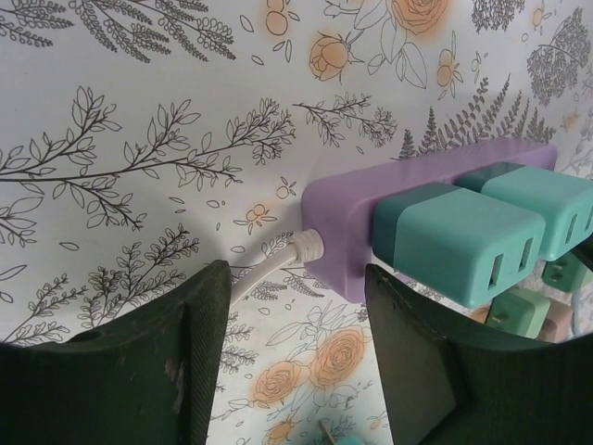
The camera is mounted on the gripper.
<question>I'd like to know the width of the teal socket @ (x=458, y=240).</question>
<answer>5.9 centimetres</answer>
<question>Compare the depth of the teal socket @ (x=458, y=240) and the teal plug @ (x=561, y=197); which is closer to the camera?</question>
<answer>the teal socket</answer>
